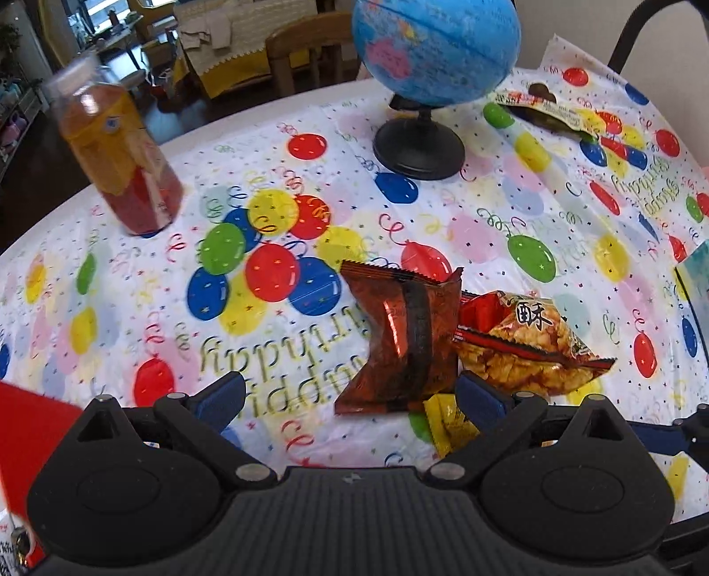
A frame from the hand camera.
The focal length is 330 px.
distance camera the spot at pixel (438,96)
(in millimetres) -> 215 millimetres
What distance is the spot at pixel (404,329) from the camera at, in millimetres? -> 181 millimetres
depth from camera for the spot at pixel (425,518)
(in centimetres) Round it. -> 4 centimetres
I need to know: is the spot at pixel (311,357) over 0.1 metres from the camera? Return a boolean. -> true
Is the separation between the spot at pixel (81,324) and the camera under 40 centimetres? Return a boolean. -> true
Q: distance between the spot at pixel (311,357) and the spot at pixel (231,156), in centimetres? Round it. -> 24 centimetres
